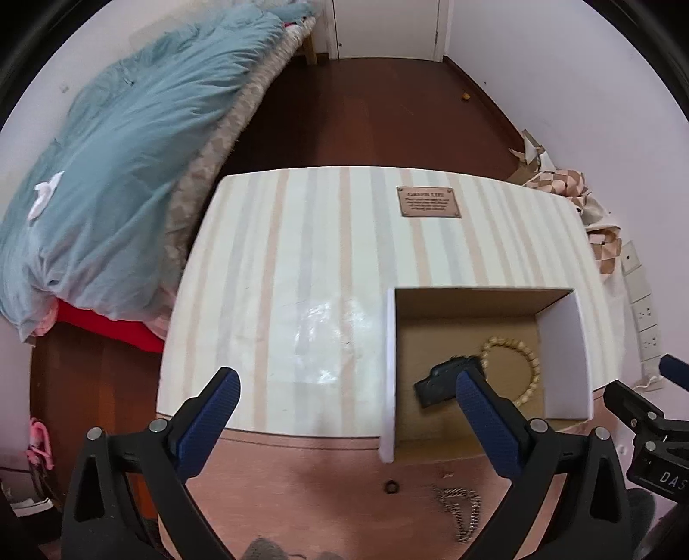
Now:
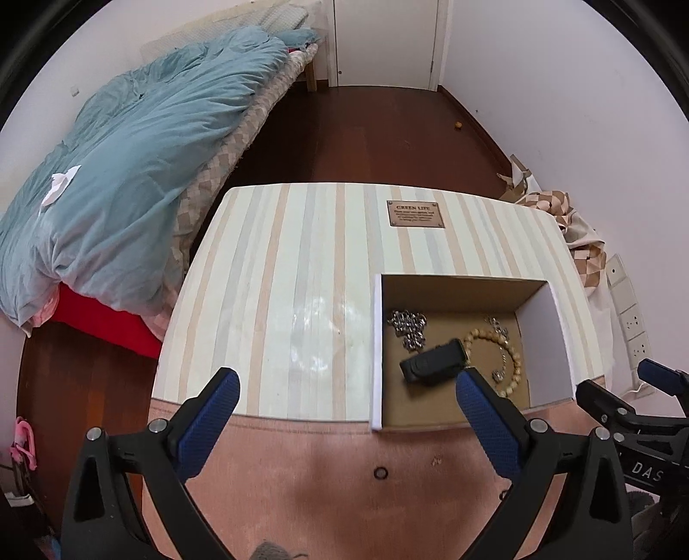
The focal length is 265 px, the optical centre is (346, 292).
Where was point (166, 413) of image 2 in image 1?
hidden
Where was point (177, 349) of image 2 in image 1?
[178, 360]
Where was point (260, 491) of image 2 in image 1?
[271, 504]
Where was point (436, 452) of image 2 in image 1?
[447, 466]
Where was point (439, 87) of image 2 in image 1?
[445, 58]
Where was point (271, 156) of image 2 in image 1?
[271, 133]
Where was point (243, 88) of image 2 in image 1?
[235, 67]
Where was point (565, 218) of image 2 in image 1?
[580, 199]
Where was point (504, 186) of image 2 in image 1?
[516, 162]
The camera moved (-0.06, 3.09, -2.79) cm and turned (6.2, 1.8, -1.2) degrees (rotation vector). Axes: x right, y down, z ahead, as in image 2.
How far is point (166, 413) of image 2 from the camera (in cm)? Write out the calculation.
Match in image 1: hidden, so can't triangulate
Estimated depth ≈ 21.6 cm
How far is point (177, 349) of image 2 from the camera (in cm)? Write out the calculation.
Match in image 1: (178, 360)
Lens distortion: too large to triangulate
Estimated depth ≈ 25.2 cm
